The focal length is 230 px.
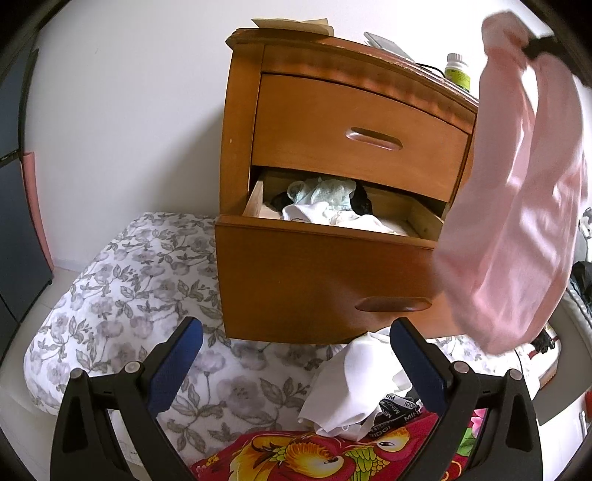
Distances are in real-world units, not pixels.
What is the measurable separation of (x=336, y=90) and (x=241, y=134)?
16.0cm

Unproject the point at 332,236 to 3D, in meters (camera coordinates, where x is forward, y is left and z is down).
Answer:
(0.181, -0.029, -0.004)

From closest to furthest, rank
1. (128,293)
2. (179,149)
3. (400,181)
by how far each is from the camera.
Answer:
(400,181)
(128,293)
(179,149)

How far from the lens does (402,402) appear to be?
212 mm

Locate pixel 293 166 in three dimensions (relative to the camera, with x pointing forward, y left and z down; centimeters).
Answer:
(34.6, 0.3, -11.8)

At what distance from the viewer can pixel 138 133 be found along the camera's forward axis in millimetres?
616

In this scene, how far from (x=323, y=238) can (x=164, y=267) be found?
18.93 inches

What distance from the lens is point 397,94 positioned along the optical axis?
282 millimetres

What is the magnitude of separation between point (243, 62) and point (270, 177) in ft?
0.767

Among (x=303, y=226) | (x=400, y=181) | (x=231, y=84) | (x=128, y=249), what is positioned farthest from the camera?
(x=128, y=249)

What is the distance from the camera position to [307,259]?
0.191 meters

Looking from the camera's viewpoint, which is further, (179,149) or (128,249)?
(179,149)

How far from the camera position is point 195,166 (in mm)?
699

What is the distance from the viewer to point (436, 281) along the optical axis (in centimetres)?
21.3

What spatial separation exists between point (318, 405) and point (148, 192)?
0.881m

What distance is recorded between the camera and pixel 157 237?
607 millimetres

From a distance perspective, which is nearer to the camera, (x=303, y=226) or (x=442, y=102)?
(x=303, y=226)

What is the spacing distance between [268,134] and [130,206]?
0.771m

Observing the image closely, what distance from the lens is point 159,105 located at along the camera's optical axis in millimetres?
579

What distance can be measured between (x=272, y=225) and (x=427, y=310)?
212mm

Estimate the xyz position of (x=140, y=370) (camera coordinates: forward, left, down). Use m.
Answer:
(0.057, 0.056, 0.046)

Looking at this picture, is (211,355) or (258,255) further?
(211,355)

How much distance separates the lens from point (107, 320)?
1.065 feet
